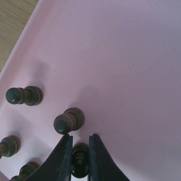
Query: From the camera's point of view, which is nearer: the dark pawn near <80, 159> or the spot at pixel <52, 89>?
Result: dark pawn near <80, 159>
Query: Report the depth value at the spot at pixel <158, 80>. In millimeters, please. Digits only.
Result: 98
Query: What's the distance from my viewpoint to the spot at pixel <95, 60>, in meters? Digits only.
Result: 0.106
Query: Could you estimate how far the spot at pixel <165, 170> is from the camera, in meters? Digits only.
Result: 0.095
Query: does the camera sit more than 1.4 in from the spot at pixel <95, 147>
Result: Yes
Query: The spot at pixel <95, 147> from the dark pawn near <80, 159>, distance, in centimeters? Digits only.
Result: 1.9
